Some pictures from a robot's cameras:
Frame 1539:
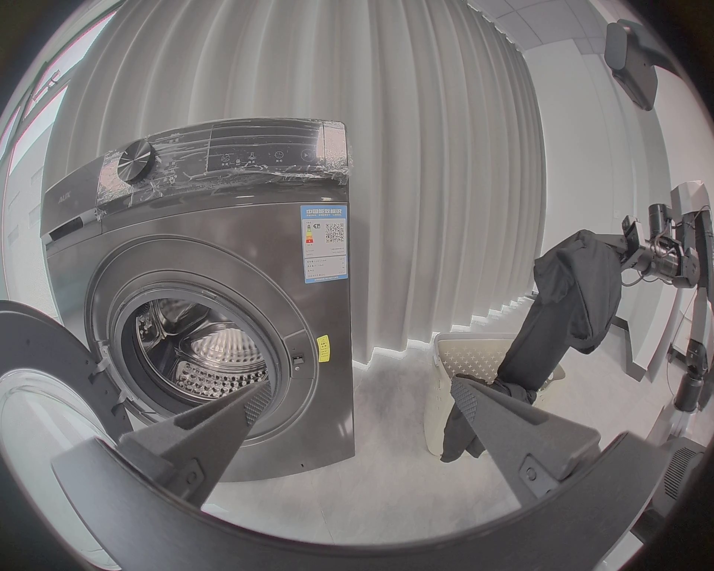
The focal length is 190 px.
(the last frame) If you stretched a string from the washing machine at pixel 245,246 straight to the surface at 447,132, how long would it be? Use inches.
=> Estimated: 39.2 in.
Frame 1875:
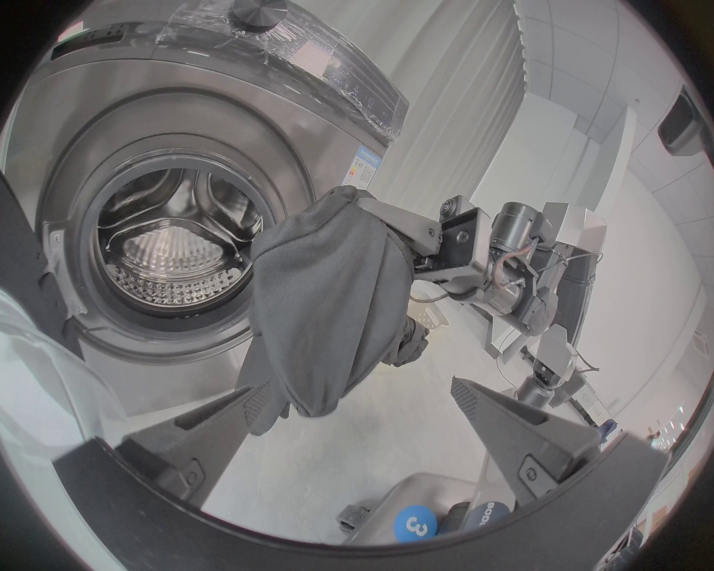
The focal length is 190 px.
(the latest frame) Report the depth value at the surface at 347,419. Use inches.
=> I'd estimate 23.4 in.
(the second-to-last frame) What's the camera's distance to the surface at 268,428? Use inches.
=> Estimated at 13.3 in.
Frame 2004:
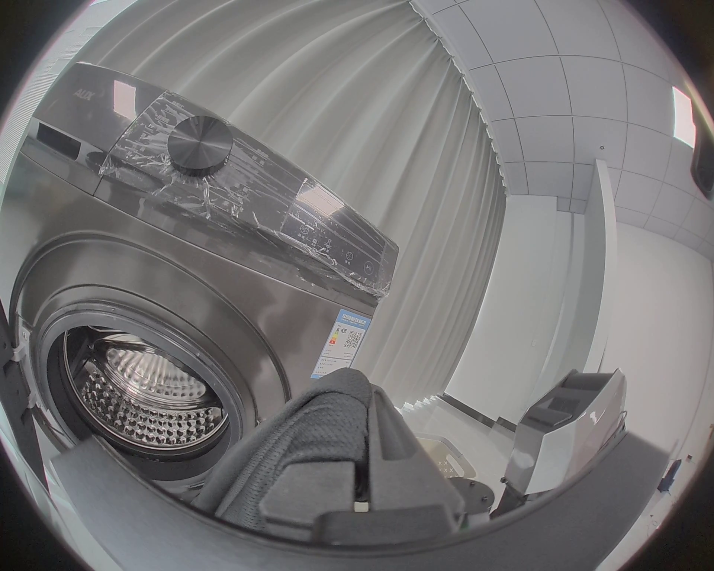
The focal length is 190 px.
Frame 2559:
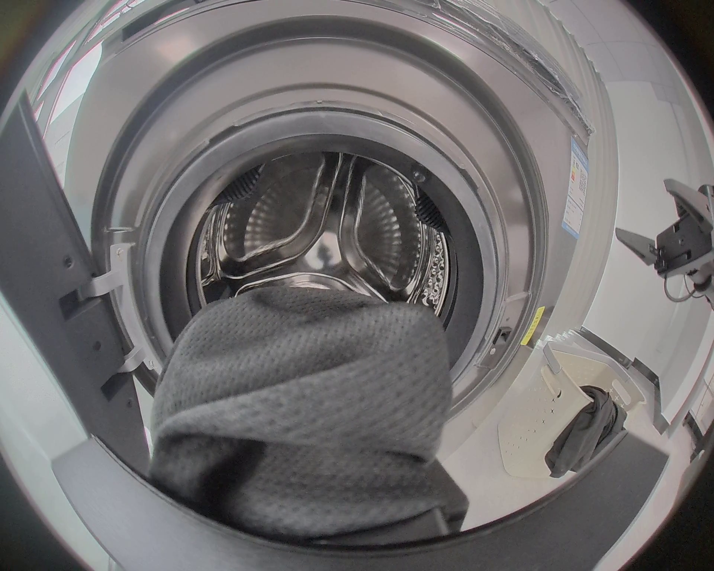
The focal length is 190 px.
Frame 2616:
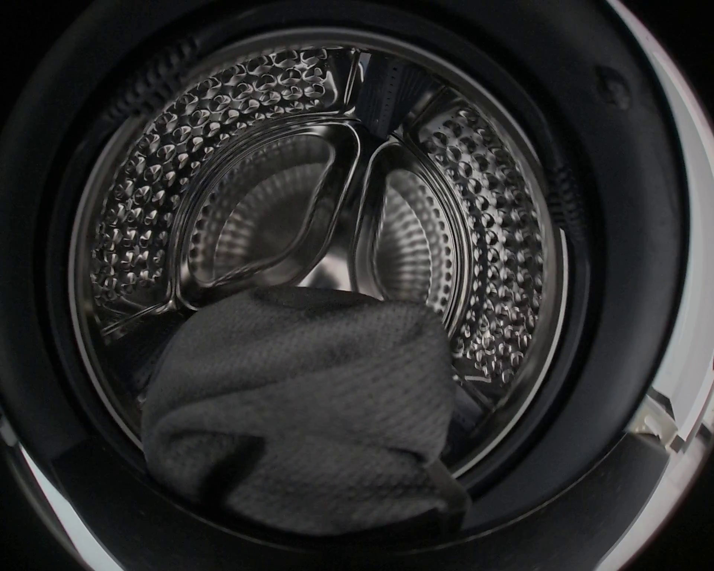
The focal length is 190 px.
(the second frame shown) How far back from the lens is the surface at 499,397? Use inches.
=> 2.5 in from the camera.
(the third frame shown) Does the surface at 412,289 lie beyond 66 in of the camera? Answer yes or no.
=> no
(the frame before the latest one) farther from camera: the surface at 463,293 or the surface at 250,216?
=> It would be the surface at 250,216.
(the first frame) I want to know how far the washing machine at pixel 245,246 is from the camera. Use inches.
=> It's about 9.0 in away.
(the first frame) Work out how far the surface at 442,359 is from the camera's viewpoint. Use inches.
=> Its depth is about 23.8 in.
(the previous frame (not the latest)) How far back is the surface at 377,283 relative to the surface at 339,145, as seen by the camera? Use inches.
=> About 13.6 in.
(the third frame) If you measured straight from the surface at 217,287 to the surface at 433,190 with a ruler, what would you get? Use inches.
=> Straight line: 44.1 in.
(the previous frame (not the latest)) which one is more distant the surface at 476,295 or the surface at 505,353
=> Farther: the surface at 505,353
